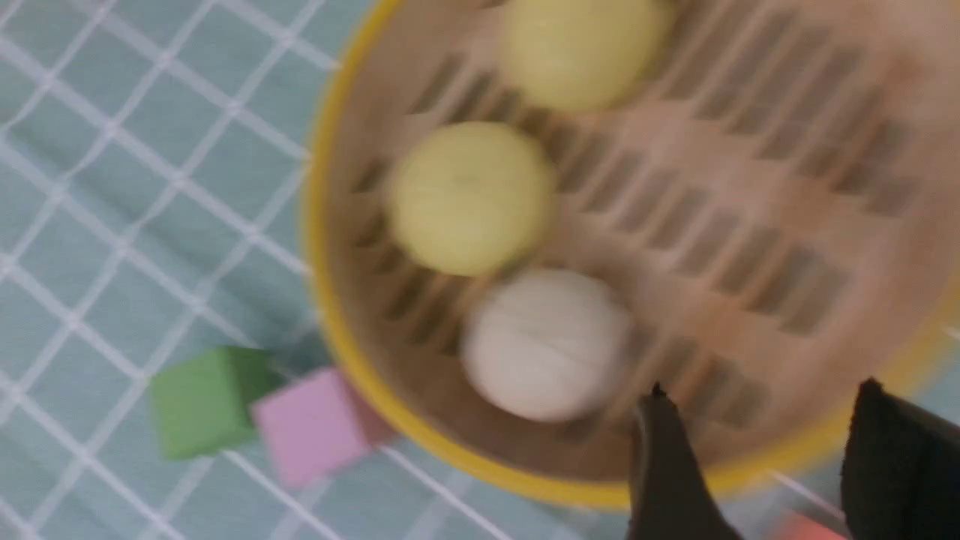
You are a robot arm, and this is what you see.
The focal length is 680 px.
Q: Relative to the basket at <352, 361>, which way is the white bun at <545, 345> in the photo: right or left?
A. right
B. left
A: A
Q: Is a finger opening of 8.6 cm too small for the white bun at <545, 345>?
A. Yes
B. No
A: B
